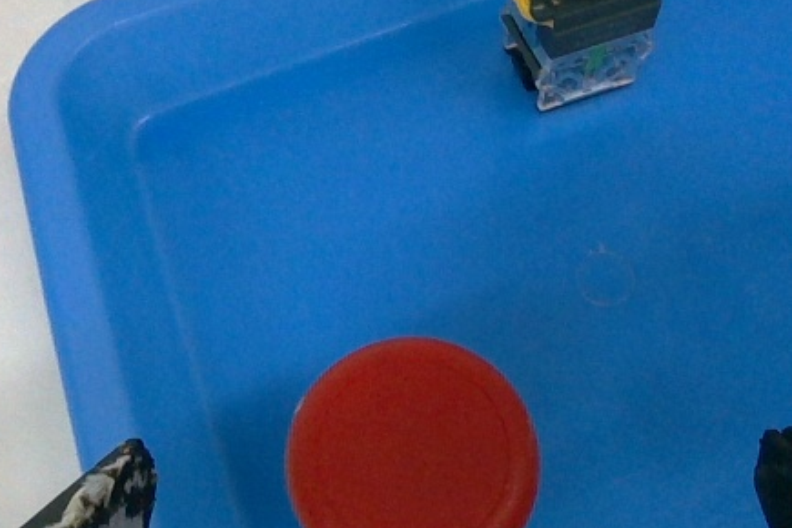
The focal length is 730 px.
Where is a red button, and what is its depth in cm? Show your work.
Pixel: (414, 465)
Opposite edges: (299, 522), (527, 408)
Span in pixels = √((527 − 299)² + (522 − 408)²) = 255 px
Actual span ≈ 3.9 cm
Distance = focal length × actual span ÷ span in pixels = 730 × 3.9 ÷ 255 = 11.2 cm
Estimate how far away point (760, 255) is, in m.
0.202
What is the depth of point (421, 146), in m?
0.223
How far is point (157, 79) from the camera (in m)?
0.227
